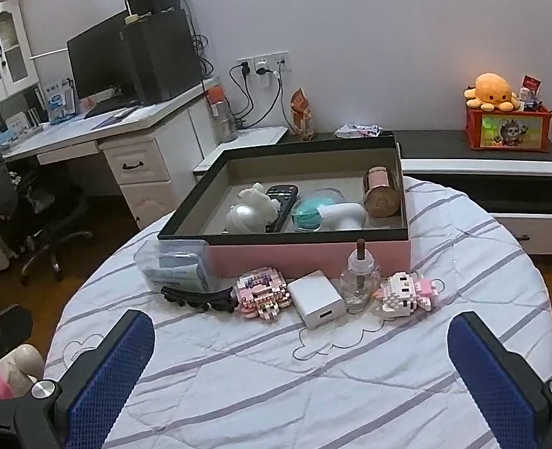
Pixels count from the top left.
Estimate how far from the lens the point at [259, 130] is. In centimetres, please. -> The depth is 159.7 centimetres.
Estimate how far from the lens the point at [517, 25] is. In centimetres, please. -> The depth is 96.3 centimetres.
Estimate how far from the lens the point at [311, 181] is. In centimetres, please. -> The depth is 53.4 centimetres.
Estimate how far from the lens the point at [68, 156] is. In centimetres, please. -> The depth is 139.1 centimetres.
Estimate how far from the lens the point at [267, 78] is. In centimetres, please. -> The depth is 146.6 centimetres.
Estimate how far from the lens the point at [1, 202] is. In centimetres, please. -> The depth is 133.0 centimetres.
